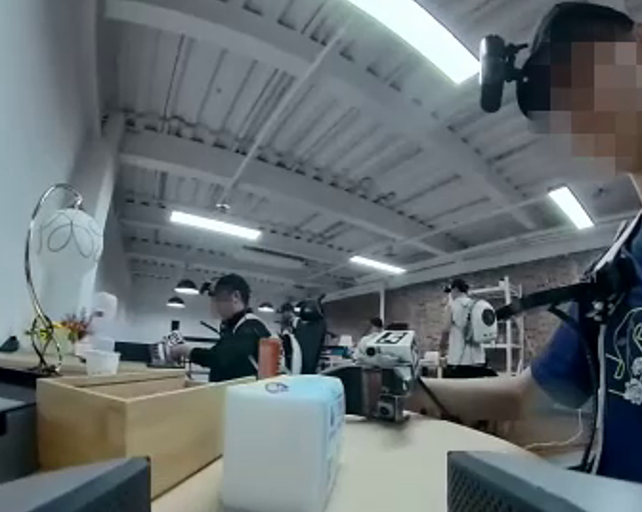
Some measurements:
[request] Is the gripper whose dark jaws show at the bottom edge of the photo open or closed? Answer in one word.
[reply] Open
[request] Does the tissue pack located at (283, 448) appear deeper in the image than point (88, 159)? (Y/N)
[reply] N
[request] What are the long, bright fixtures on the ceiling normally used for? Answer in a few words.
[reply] Lighting the room
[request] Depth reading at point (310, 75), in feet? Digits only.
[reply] 6.7
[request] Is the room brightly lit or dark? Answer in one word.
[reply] Bright
